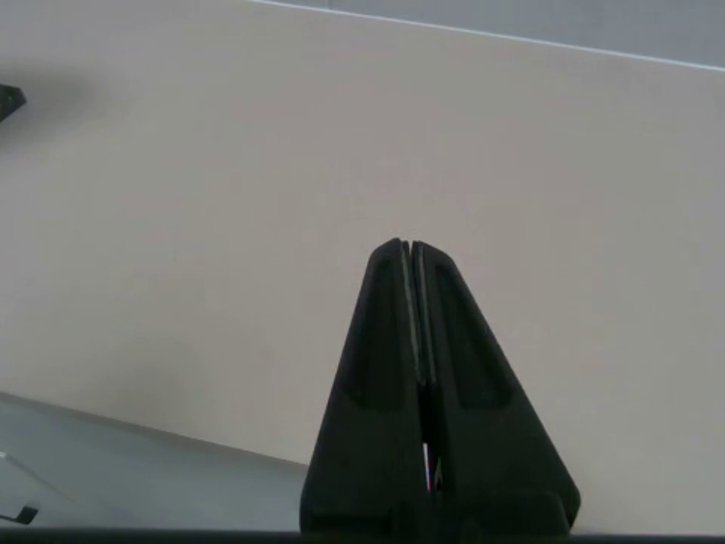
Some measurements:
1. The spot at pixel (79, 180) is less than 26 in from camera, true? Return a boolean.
True
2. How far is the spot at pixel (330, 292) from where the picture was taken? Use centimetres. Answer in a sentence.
From where the picture was taken, the spot at pixel (330, 292) is about 37.3 cm away.
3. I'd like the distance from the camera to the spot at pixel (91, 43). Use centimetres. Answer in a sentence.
The estimated depth of the spot at pixel (91, 43) from the camera is 60.0 cm.
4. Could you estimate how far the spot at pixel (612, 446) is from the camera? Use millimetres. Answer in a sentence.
The spot at pixel (612, 446) lies at roughly 298 mm from the camera.
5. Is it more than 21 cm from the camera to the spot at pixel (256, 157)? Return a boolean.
True
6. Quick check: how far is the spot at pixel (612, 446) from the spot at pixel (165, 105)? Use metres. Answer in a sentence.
The direct distance between the spot at pixel (612, 446) and the spot at pixel (165, 105) works out to 0.510 m.
